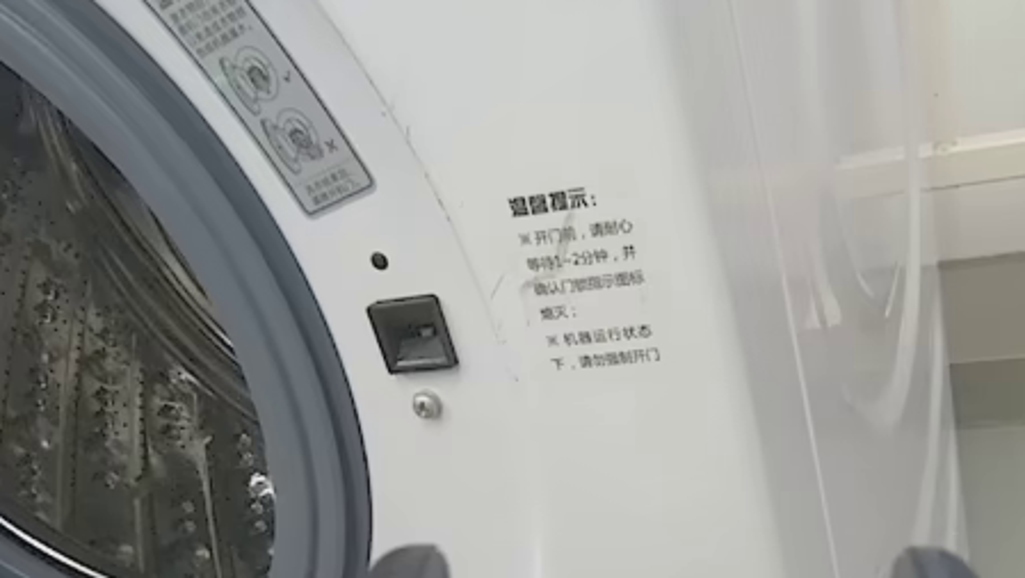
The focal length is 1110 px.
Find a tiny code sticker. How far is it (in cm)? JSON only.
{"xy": [590, 304], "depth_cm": 25.6}
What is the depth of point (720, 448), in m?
0.265
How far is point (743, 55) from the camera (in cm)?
26.3
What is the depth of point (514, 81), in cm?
23.5
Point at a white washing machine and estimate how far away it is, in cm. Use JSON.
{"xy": [60, 53], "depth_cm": 28.0}
